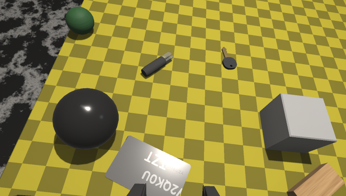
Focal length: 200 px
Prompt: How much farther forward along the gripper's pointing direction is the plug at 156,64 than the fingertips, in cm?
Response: 19.6 centimeters.

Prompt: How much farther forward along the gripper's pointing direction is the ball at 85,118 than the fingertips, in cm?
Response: 7.9 centimeters.

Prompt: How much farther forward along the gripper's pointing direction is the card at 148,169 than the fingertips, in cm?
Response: 10.8 centimeters.

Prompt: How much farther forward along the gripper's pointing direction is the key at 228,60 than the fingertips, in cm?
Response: 23.1 centimeters.

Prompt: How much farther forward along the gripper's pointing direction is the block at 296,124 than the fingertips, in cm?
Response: 11.4 centimeters.

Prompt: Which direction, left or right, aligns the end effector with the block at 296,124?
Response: Right.

